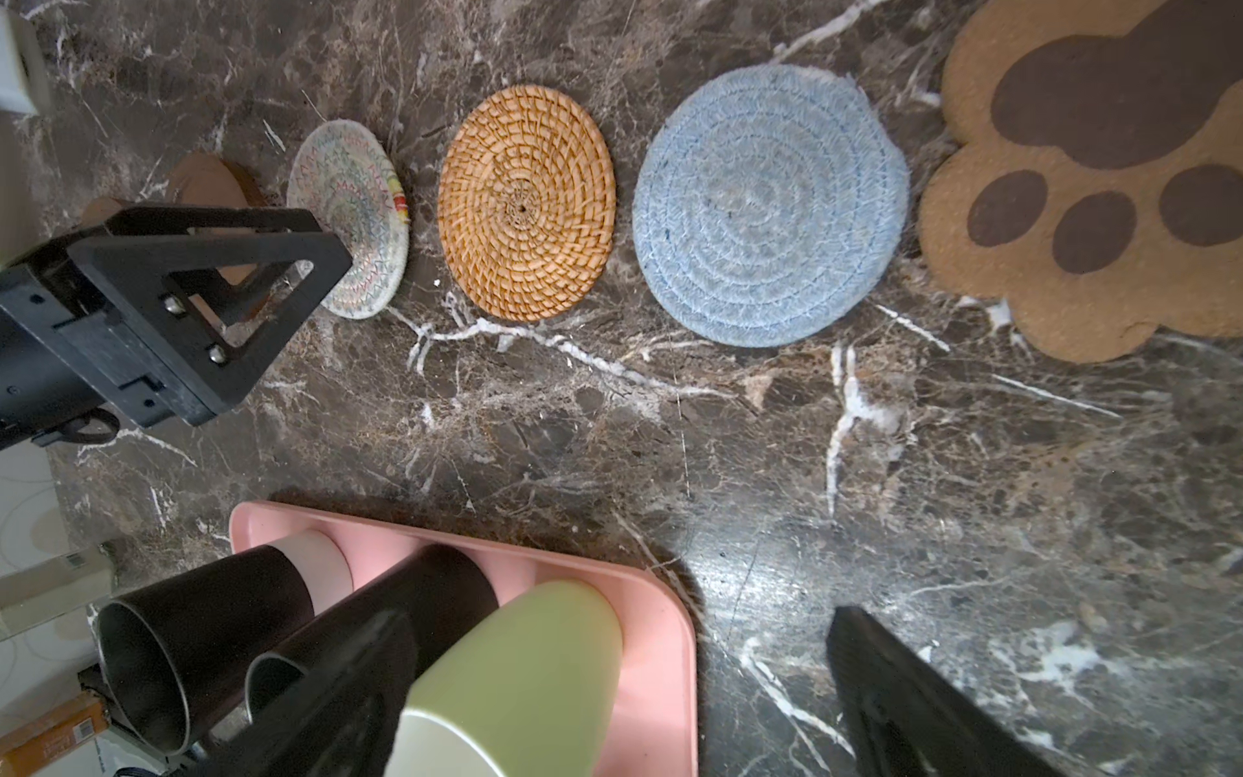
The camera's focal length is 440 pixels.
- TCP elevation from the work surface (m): 0.125
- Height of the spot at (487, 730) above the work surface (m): 0.101
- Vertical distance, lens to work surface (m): 0.203
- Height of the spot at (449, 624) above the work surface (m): 0.038
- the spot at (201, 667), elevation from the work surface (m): 0.094
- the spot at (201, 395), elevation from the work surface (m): 0.108
